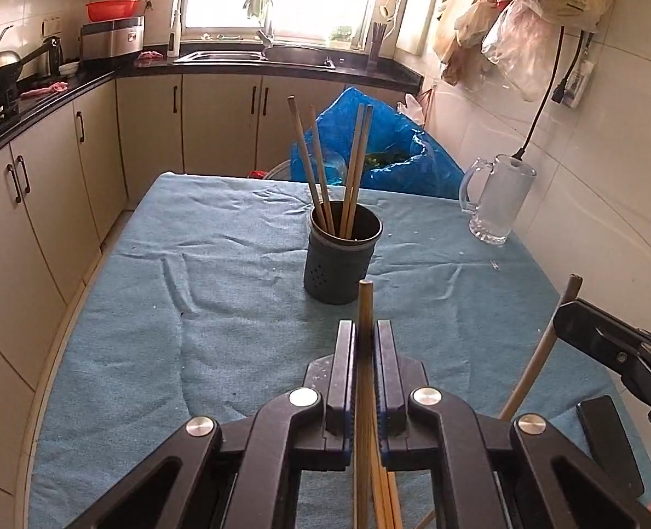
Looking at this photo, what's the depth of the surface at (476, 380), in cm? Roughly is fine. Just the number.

34

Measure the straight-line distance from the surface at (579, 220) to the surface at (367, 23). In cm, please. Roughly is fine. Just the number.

169

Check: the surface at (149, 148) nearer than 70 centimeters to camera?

No

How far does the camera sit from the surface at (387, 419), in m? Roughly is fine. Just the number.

0.07

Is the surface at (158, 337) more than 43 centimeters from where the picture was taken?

No

